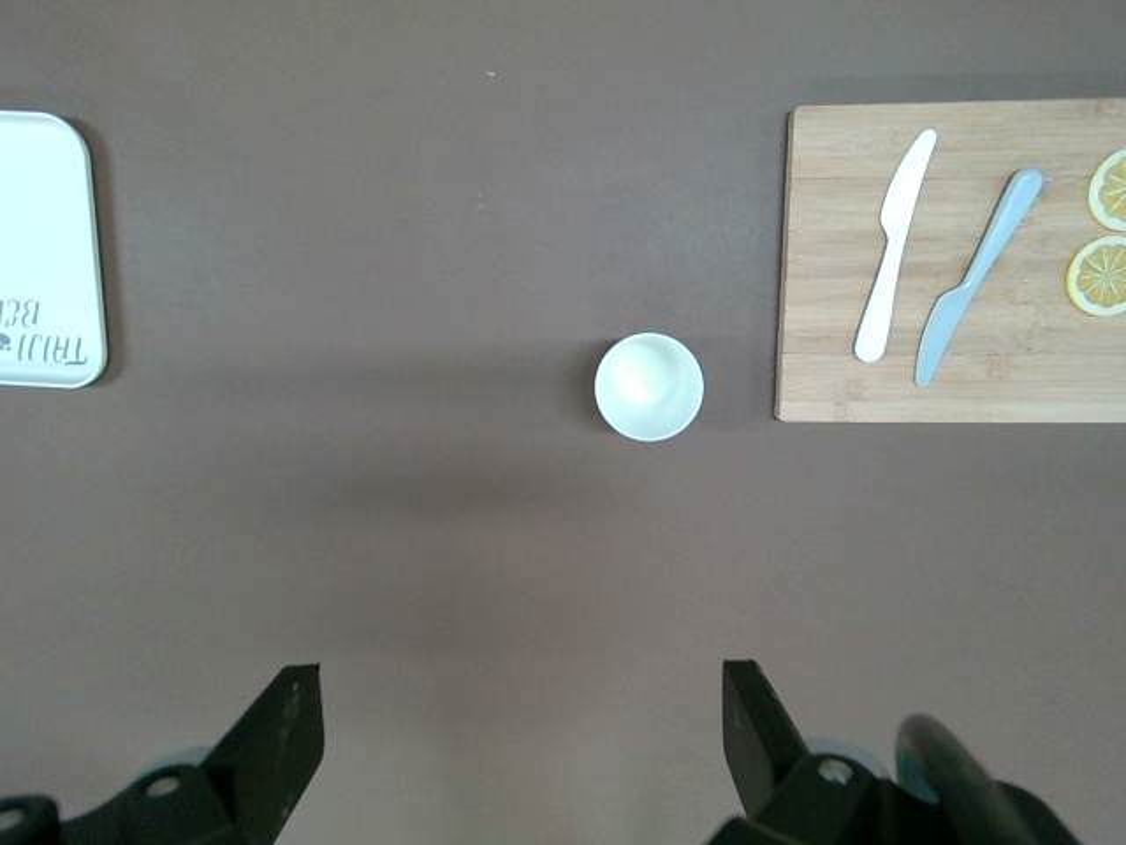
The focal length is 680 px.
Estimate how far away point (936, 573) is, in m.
0.578
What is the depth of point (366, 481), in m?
0.590
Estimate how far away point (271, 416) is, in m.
0.583
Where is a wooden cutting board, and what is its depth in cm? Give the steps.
Location: (1030, 360)
Opposite edges: (950, 104), (950, 421)
Apparent size = 421 - 104 = 317 px
Real size ≈ 24.0 cm
Depth = focal length * real size / apparent size = 680 * 24.0 / 317 = 51.5 cm
